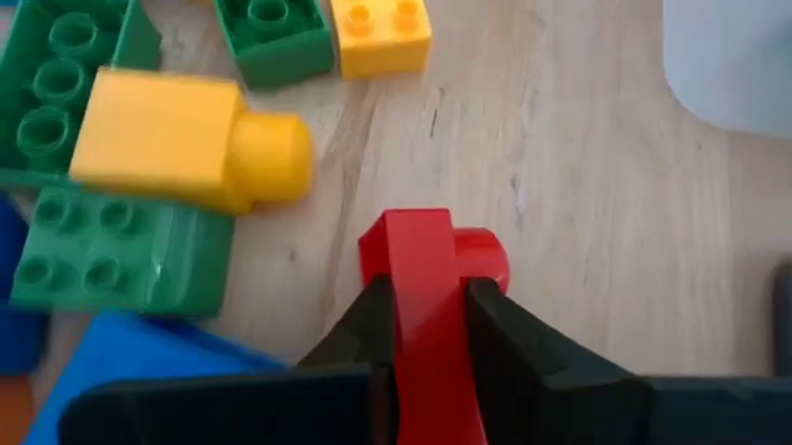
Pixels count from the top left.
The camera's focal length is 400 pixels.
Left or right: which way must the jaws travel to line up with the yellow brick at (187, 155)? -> left
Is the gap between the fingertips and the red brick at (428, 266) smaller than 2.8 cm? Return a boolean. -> true
